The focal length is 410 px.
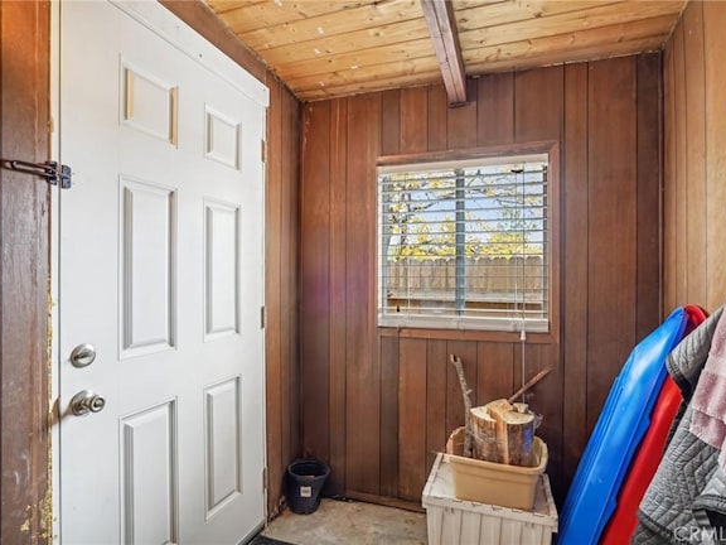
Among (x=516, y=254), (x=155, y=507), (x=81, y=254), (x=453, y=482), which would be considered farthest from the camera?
(x=516, y=254)

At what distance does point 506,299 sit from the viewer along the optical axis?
2030 millimetres

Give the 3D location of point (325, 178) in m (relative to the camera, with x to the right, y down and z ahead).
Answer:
(-0.21, -0.53, 2.31)

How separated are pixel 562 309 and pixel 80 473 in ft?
6.36

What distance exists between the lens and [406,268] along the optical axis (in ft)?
7.26

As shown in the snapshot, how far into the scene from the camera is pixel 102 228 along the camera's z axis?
48.1 inches

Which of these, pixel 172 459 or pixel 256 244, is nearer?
pixel 172 459

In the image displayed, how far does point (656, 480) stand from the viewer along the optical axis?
983 millimetres

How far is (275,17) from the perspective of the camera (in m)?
1.66

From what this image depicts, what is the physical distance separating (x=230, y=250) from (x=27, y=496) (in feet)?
3.34

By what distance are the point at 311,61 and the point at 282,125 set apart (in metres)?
0.37

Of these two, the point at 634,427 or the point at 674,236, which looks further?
the point at 674,236

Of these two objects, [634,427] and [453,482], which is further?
[453,482]

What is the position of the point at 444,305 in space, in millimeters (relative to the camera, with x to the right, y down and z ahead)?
(433, 177, 2139)

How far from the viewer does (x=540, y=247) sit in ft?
6.49

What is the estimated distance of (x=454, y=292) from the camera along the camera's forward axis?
2.12 metres

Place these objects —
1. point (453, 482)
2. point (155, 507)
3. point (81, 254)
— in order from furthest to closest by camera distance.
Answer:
point (453, 482)
point (155, 507)
point (81, 254)

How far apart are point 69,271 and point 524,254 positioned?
1.83m

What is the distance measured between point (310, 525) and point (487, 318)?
136 cm

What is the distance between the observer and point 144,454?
1.37m

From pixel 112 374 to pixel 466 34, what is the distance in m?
1.85

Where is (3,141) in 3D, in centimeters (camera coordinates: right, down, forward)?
(-86, -31, 100)

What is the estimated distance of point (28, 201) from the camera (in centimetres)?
105
